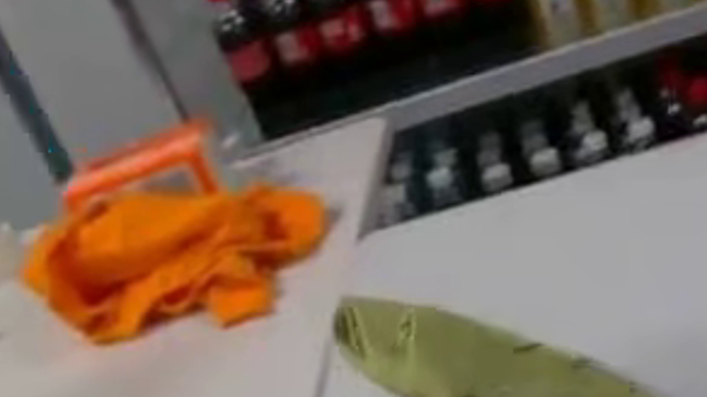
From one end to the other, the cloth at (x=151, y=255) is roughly 247 mm.
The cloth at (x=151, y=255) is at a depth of 661 mm.
